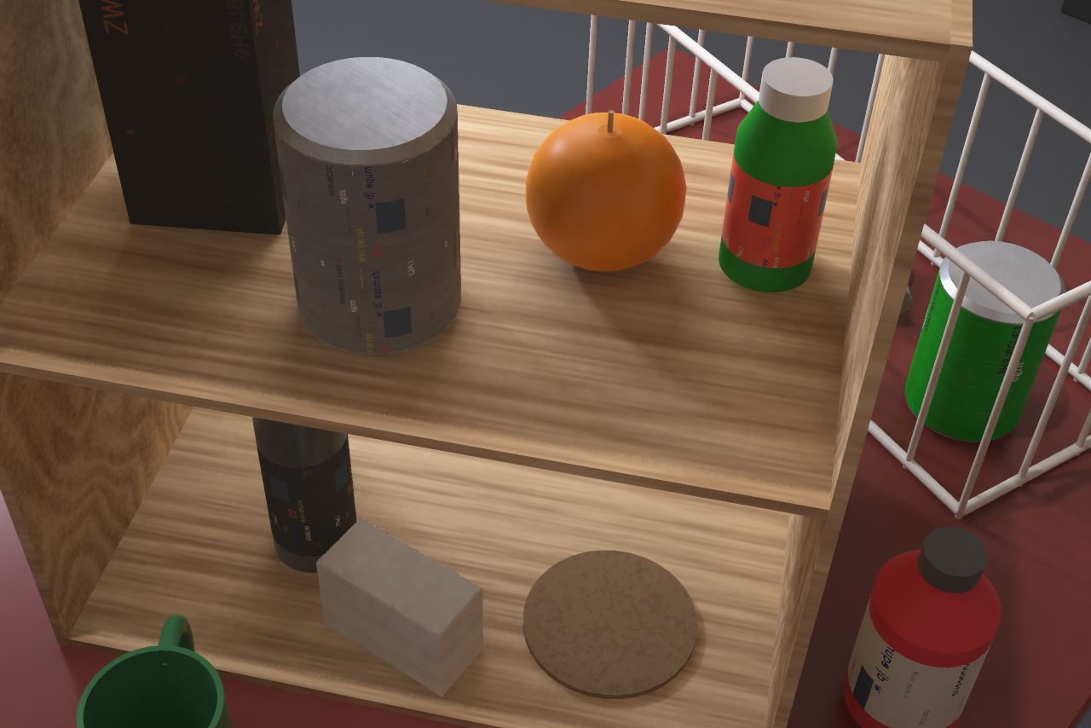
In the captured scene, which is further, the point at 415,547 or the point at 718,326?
the point at 415,547

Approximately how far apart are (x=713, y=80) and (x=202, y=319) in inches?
16.13

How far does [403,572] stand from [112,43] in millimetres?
298

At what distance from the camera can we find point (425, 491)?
84.2 cm

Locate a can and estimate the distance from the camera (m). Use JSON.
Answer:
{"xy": [372, 203], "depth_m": 0.555}

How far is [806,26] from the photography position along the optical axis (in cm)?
41.9

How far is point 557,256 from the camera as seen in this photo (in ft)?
2.20

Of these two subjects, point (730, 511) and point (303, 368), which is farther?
point (730, 511)

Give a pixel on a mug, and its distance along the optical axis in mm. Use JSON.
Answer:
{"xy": [157, 687], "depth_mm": 692}

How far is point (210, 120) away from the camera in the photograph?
63.2 cm

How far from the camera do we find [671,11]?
0.42 meters

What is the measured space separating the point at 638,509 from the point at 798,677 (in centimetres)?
21.0

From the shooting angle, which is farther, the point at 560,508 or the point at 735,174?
the point at 560,508

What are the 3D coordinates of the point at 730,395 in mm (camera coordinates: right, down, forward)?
(80, 13, 607)

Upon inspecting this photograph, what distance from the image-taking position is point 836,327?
640 millimetres

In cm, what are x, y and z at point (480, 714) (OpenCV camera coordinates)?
(-3.4, 18.3, 73.5)

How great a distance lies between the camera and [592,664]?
0.75 metres

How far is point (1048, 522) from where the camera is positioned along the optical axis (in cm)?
84.6

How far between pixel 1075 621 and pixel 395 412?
1.419 ft
